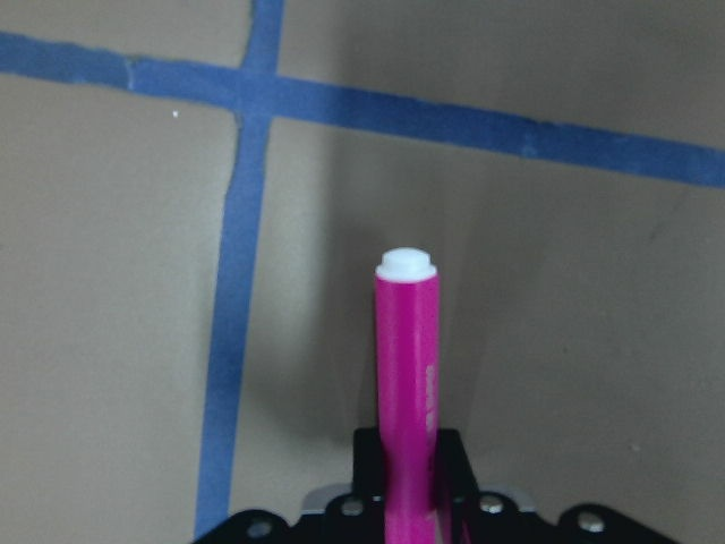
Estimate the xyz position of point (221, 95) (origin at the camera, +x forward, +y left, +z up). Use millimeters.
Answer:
(150, 41, 51)

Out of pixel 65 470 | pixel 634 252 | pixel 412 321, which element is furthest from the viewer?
pixel 65 470

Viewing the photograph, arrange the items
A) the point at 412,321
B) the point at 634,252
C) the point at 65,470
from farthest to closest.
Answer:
the point at 65,470 > the point at 634,252 > the point at 412,321

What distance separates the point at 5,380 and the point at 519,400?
0.169 m

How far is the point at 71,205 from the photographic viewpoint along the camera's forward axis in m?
0.158

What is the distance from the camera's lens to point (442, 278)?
16.1 cm

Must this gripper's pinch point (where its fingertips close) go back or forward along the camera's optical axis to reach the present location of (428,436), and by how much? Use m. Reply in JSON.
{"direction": "back", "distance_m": 0.018}

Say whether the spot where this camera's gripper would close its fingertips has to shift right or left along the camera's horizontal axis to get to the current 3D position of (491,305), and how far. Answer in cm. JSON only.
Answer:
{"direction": "right", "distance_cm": 2.6}

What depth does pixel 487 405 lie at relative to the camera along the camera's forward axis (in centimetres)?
17.1

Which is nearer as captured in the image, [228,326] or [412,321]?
[412,321]

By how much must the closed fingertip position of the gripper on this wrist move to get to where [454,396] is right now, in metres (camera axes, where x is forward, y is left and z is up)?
(0.010, -0.017, 0.018)

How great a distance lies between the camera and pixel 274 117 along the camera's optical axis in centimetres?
15.1

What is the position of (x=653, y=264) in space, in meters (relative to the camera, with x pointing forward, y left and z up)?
(0.158, -0.087, 0.003)

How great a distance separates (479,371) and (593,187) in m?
0.065

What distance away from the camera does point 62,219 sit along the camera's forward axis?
6.27 inches

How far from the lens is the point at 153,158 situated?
0.507 ft

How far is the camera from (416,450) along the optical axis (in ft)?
0.463

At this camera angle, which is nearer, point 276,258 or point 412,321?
point 412,321

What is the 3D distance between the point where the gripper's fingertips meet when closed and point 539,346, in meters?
0.055

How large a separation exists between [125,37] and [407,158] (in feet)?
0.280

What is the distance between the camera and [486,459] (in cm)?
17.6

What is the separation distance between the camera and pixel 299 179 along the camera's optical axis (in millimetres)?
155

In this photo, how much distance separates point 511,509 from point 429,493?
0.123 ft

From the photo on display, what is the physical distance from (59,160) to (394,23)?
0.105 metres

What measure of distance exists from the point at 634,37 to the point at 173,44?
127 millimetres

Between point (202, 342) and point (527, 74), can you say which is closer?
point (527, 74)

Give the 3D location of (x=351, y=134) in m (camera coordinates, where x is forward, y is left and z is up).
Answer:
(0.151, 0.004, 0.040)
